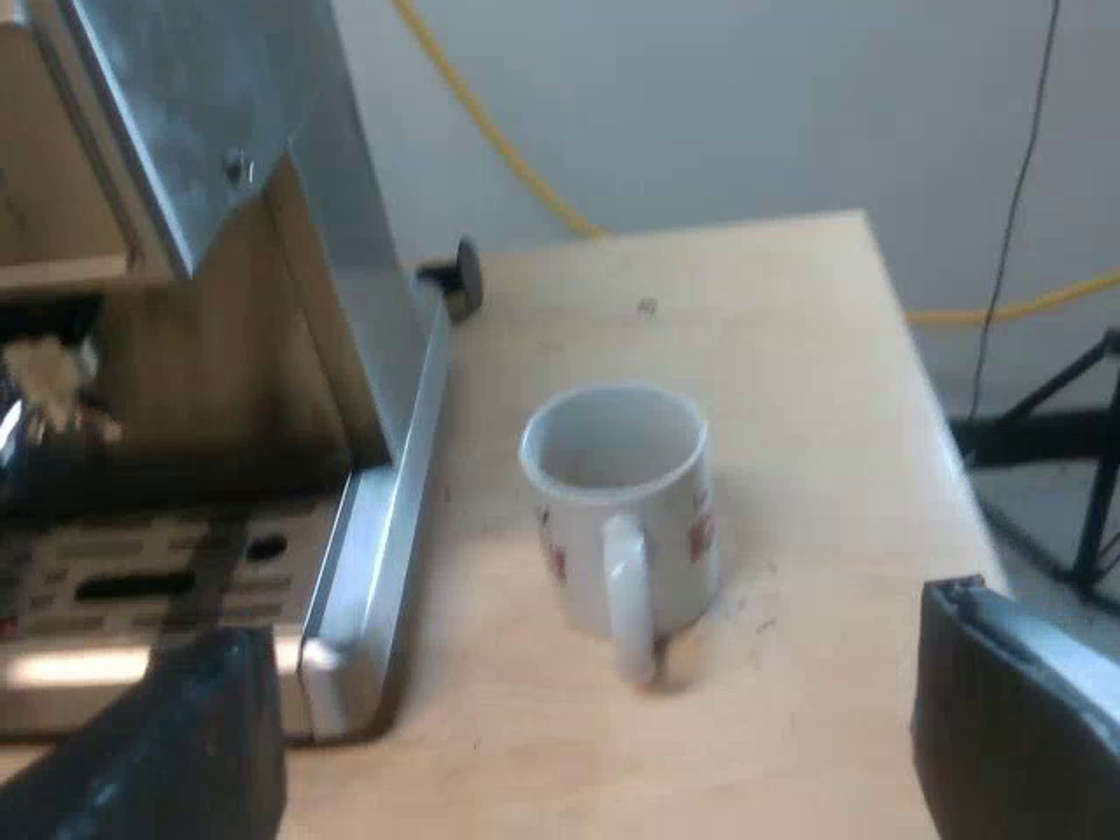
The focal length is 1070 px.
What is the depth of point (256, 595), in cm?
46.7
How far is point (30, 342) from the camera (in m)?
0.412
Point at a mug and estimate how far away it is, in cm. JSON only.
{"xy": [623, 497], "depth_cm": 42.9}
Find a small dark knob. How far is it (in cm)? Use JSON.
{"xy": [457, 277], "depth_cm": 72.1}
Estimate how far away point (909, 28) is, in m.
1.184
